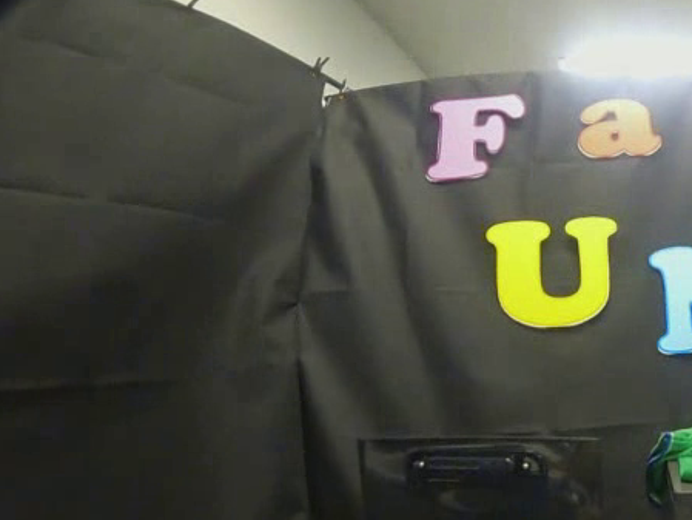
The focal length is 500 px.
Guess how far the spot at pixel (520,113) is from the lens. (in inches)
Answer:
53.2in.
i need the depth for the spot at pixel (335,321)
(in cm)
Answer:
118.9cm.
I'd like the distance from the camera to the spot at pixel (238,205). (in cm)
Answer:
114.5cm.
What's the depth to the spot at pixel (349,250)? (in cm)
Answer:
123.9cm.
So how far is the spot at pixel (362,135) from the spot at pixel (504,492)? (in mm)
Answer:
1140mm.
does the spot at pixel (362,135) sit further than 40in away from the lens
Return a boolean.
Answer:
True
